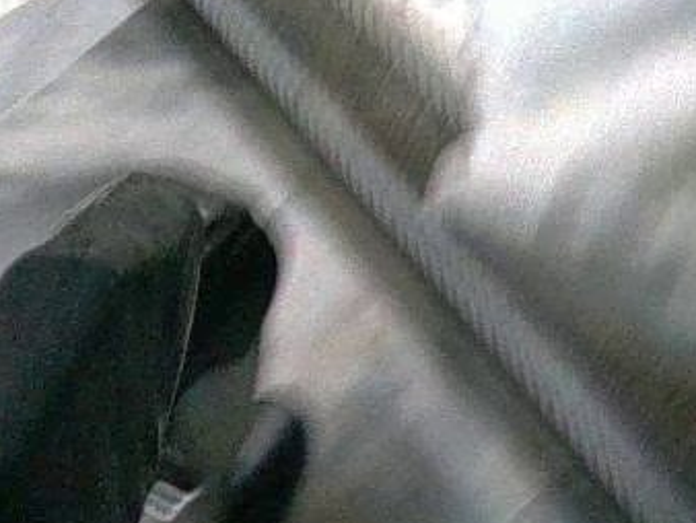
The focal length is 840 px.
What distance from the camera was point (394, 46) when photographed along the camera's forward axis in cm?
25.0

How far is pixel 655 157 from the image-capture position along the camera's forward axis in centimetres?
10.0

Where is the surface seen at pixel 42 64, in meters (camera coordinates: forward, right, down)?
(0.856, -0.308, -0.200)

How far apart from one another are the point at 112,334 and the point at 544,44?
0.244 ft

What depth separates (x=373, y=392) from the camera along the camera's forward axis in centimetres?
68.3

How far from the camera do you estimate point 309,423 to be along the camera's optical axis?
0.689 meters

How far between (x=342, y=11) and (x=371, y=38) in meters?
0.016

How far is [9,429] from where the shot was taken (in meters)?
0.061

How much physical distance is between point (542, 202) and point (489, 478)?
1.865 feet

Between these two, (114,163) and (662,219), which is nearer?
(662,219)

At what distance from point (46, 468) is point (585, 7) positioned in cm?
8.8

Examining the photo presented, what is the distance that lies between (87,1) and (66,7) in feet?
0.077

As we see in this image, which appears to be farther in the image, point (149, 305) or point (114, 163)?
point (114, 163)

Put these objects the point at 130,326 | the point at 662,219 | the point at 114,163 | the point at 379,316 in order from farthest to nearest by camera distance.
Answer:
the point at 114,163
the point at 379,316
the point at 662,219
the point at 130,326

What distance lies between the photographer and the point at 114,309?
0.073 metres

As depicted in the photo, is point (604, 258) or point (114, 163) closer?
point (604, 258)

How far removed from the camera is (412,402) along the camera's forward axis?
67.3 centimetres

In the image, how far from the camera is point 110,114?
32.23 inches

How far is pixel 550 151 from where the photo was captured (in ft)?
0.348

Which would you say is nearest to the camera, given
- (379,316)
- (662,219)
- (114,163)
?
(662,219)

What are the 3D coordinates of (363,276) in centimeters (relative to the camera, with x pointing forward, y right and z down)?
(71.3, 1.5, 1.2)

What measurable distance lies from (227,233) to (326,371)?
1.014ft

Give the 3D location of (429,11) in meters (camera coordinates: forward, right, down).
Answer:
(0.244, 0.025, -0.075)
